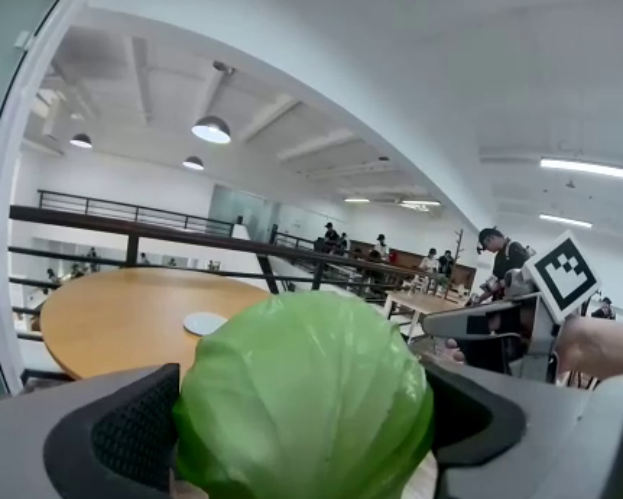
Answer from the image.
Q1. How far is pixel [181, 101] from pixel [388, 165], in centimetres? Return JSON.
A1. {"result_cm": 529.0}

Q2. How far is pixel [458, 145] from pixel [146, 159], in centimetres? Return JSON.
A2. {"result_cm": 732.4}

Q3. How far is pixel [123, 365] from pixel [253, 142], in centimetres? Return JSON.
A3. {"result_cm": 715.1}

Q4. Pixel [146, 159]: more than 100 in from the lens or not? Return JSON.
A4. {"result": true}

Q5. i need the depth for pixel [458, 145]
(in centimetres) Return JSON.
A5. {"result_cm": 297.2}

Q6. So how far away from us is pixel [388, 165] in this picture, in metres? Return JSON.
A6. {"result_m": 5.355}

